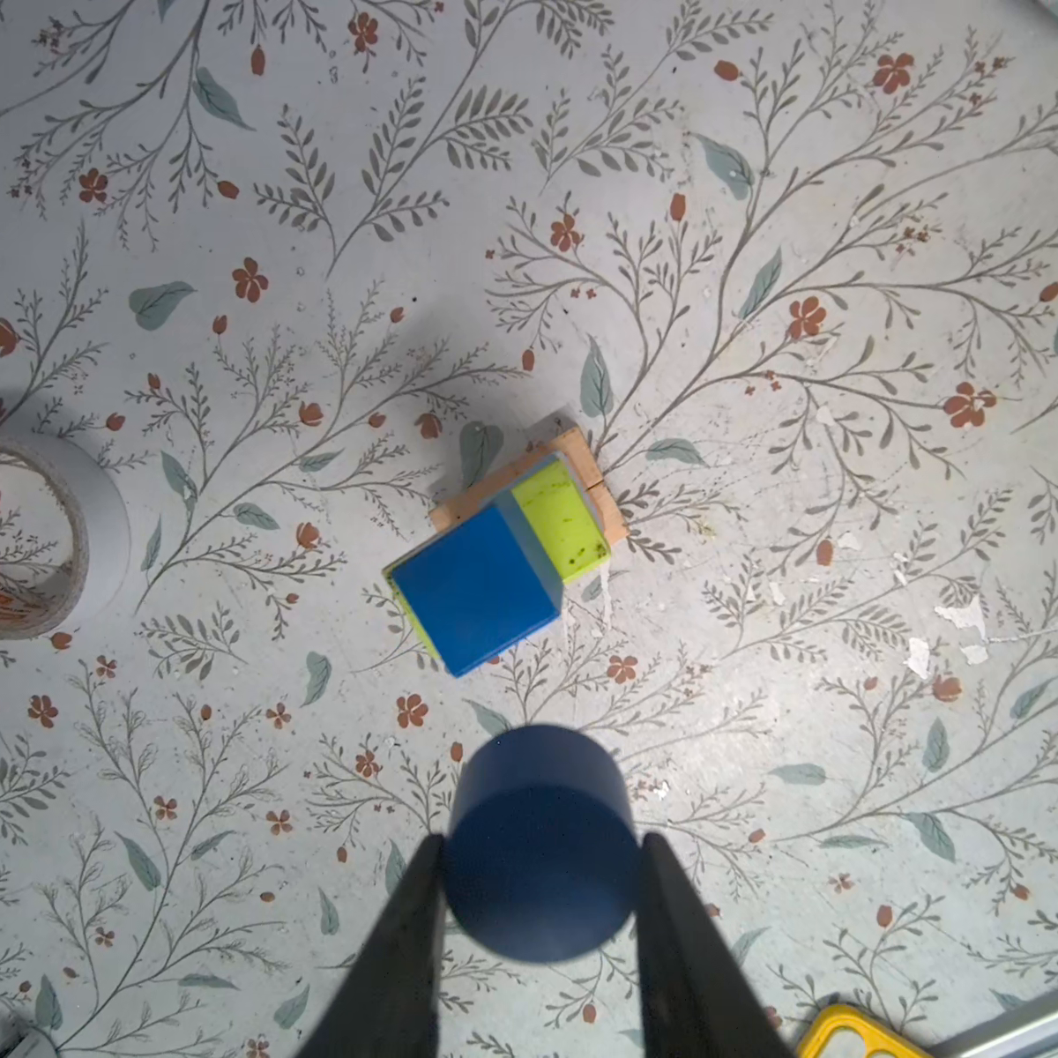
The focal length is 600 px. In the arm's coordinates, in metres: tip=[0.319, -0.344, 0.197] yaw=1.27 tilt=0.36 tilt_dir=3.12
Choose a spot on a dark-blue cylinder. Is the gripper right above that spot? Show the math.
Dark-blue cylinder: pixel (543, 853)
Where the gripper would land: (536, 873)
Offset right in the picture: about 0.002 m
Offset up in the picture: about 0.007 m
Picture right, in the arm's axes = (cos(yaw), sin(yaw)) = (cos(1.27), sin(1.27)) = (0.296, 0.955)
Picture up, in the arm's axes = (-sin(yaw), cos(yaw)) = (-0.955, 0.296)
Move = offset right * picture right + offset up * picture up = 0.002 * (0.296, 0.955) + 0.007 * (-0.955, 0.296) = (-0.006, 0.004) m
Goal = tip + move = (0.319, -0.344) + (-0.006, 0.004) = (0.313, -0.340) m
Length of the move = sqrt((-0.006)^2 + 0.004^2) = 0.007 m
Lined up (within 0.02 m)? 0.007 < 0.02, so yes
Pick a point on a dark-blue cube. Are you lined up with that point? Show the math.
Dark-blue cube: pixel (479, 582)
Where the gripper would land: (536, 873)
Offset right in the picture: about -0.018 m
Offset up in the picture: about 0.033 m
Picture right, in the arm's axes = (cos(yaw), sin(yaw)) = (cos(1.27), sin(1.27)) = (0.296, 0.955)
Picture up, in the arm's axes = (-sin(yaw), cos(yaw)) = (-0.955, 0.296)
Move = offset right * picture right + offset up * picture up = -0.018 * (0.296, 0.955) + 0.033 * (-0.955, 0.296) = (-0.037, -0.007) m
Goal = tip + move = (0.319, -0.344) + (-0.037, -0.007) = (0.282, -0.351) m
Length of the move = sqrt((-0.037)^2 + (-0.007)^2) = 0.038 m
Lined up (within 0.02 m)? 0.038 >= 0.02, so no
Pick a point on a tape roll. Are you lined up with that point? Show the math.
Tape roll: pixel (20, 519)
Where the gripper would land: (536, 873)
Offset right in the picture: about -0.277 m
Offset up in the picture: about 0.031 m
Picture right, in the arm's axes = (cos(yaw), sin(yaw)) = (cos(1.27), sin(1.27)) = (0.296, 0.955)
Picture up, in the arm's axes = (-sin(yaw), cos(yaw)) = (-0.955, 0.296)
Move = offset right * picture right + offset up * picture up = -0.277 * (0.296, 0.955) + 0.031 * (-0.955, 0.296) = (-0.112, -0.255) m
Goal = tip + move = (0.319, -0.344) + (-0.112, -0.255) = (0.207, -0.599) m
Length of the move = sqrt((-0.112)^2 + (-0.255)^2) = 0.279 m
Lined up (within 0.02 m)? 0.279 >= 0.02, so no
